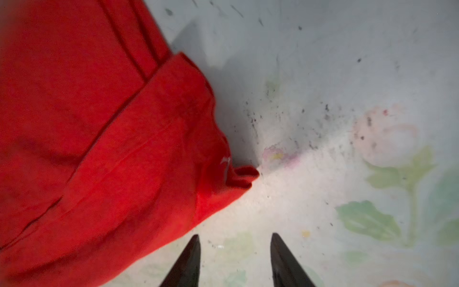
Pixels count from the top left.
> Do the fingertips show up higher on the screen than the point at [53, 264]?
Yes.
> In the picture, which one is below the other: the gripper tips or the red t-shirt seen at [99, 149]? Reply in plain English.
The gripper tips appear below the red t-shirt seen at [99, 149] in the picture.
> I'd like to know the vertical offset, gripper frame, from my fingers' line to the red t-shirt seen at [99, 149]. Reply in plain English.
Moving 30mm up aligns it.
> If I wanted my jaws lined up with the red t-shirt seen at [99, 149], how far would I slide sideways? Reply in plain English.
Close to 106mm to the left.
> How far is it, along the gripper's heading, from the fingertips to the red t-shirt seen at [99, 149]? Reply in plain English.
51mm in the pointing direction.
